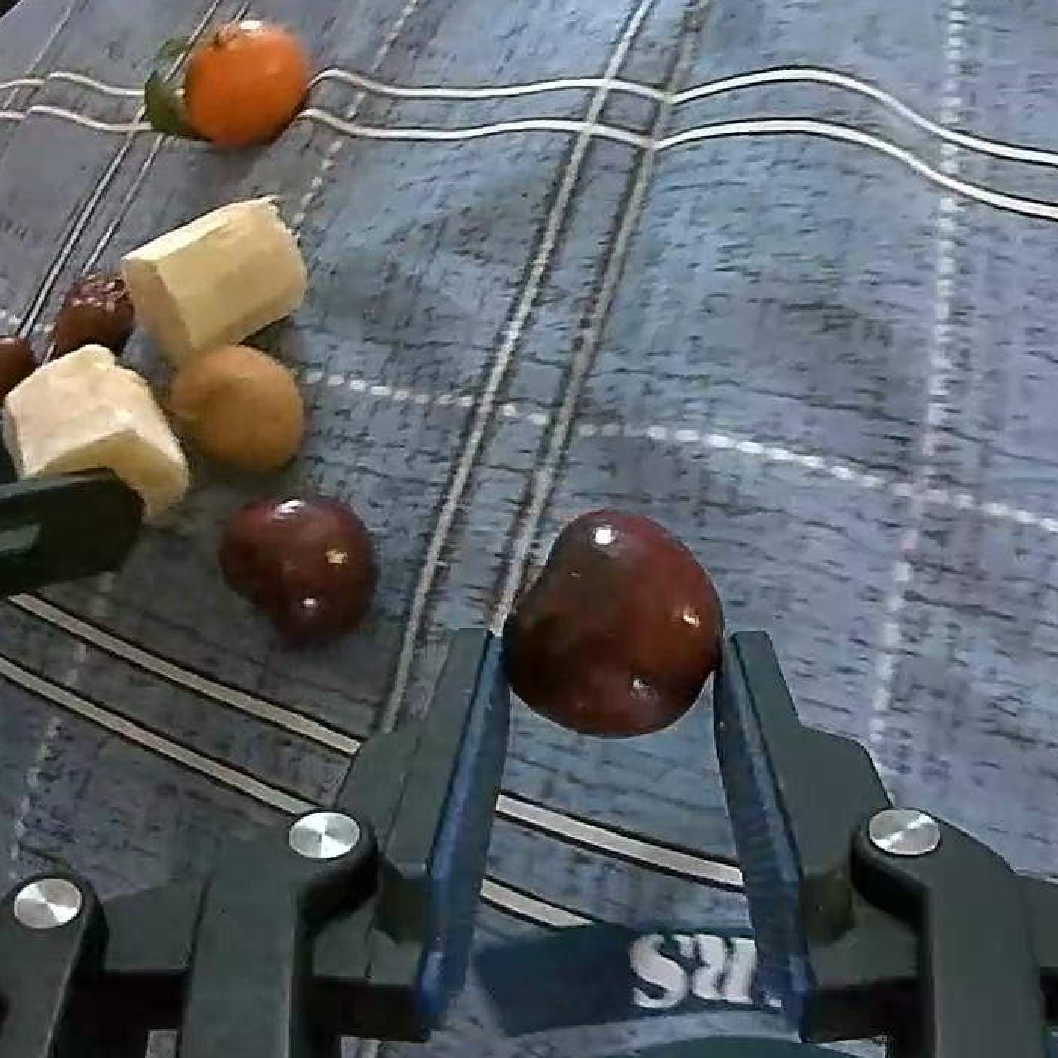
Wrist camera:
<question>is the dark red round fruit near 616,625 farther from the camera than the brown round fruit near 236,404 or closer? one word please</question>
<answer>closer</answer>
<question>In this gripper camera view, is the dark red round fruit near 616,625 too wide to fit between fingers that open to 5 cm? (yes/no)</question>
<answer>no</answer>
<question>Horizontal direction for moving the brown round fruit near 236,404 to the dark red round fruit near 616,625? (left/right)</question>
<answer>right</answer>
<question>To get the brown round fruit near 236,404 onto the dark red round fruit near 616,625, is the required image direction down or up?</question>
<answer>down</answer>
